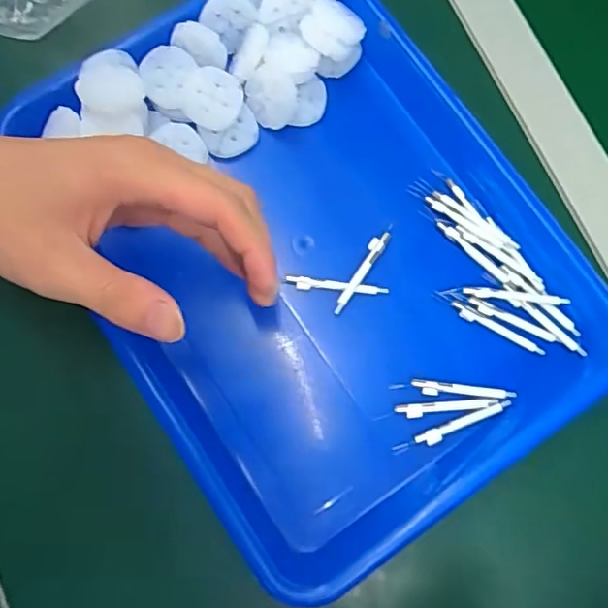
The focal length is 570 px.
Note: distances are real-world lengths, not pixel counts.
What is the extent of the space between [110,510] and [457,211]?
0.275 meters

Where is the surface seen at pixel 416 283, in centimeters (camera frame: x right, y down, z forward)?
(6.8, -1.2, 34.4)

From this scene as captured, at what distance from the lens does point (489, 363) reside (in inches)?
13.37

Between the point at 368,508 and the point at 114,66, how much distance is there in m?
0.294

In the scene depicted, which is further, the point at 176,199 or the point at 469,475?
the point at 469,475

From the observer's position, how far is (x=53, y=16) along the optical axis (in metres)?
0.364

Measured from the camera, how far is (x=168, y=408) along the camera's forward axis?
12.67 inches

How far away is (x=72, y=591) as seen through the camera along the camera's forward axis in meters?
0.319

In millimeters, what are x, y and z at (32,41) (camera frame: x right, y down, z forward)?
(-183, -177, 373)

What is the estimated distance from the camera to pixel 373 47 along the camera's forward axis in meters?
0.367

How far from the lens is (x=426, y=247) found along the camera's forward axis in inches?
13.75

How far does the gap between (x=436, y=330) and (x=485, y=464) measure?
0.258 ft

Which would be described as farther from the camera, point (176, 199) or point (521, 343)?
point (521, 343)

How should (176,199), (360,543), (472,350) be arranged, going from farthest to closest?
(472,350) > (360,543) > (176,199)

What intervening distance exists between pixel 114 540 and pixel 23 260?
0.185 meters

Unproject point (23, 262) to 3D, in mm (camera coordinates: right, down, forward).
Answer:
(-115, -17, 231)

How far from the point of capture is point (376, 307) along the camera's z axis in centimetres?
34.2

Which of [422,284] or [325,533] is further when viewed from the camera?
[422,284]

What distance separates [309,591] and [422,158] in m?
0.259

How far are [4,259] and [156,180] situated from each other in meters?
0.073

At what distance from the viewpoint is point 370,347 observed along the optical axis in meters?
0.340

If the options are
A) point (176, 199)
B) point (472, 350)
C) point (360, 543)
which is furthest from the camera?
point (472, 350)

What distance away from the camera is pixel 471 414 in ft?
1.094
